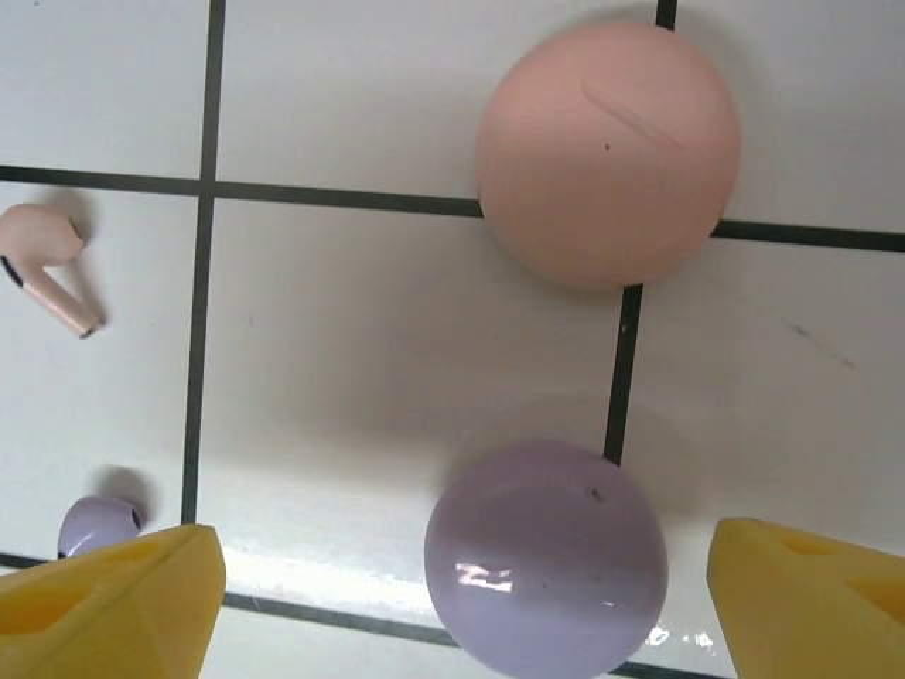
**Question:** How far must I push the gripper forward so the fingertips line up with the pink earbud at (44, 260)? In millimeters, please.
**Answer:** Approximately 57 millimeters.

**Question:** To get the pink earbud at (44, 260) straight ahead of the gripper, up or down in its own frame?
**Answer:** It's up.

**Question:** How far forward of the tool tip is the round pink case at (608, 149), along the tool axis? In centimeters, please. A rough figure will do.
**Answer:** Looks like 4 centimeters.

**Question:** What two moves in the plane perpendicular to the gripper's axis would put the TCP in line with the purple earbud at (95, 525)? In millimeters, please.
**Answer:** Move 87 millimeters left and 24 millimeters down.

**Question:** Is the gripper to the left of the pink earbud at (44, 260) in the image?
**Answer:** no

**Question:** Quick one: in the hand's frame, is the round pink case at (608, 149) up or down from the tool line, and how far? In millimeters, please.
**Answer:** Move the gripper 59 millimeters up.

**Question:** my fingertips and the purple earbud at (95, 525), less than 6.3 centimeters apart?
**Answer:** no

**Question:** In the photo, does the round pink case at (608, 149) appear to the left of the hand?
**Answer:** no

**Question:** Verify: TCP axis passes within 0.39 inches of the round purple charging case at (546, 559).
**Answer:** no

